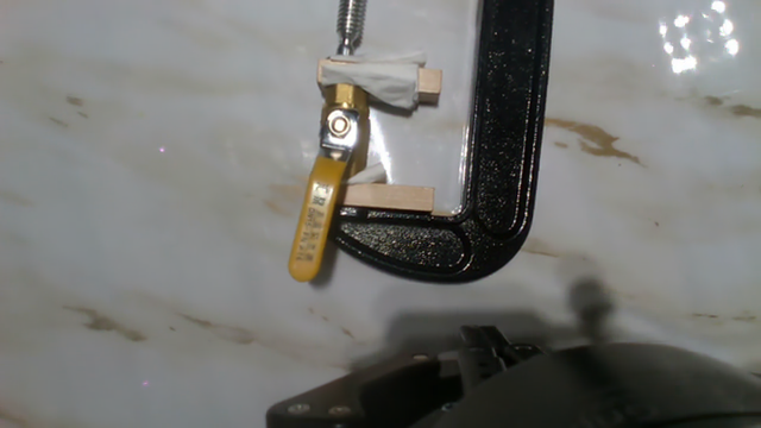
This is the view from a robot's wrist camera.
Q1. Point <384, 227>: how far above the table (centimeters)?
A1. Its height is 1.5 cm.

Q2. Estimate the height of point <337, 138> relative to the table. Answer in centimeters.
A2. Its height is 4.6 cm.

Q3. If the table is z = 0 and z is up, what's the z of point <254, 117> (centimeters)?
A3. It's 0.0 cm up.

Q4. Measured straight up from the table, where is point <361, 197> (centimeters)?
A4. It's 2.5 cm up.

